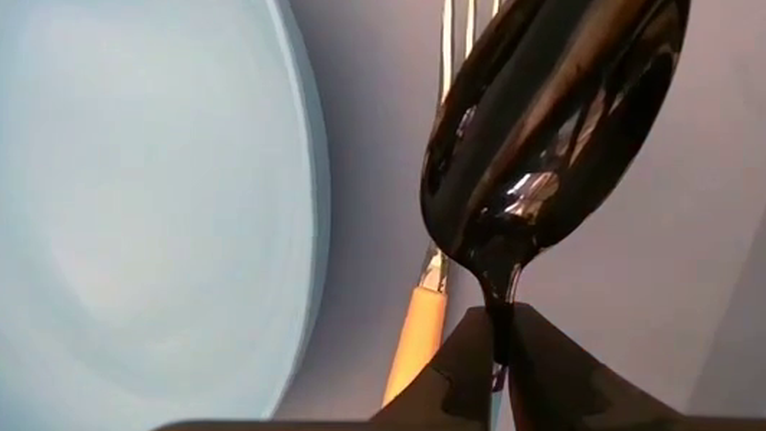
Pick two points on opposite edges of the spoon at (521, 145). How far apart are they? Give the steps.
Real span ≈ 3.9 cm
Edge pixels: (445, 101), (608, 195)
Span in the image = √((608 − 445)² + (195 − 101)²) = 188 px
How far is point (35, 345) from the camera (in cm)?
22.1
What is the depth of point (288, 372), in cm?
15.1
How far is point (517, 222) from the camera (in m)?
0.09
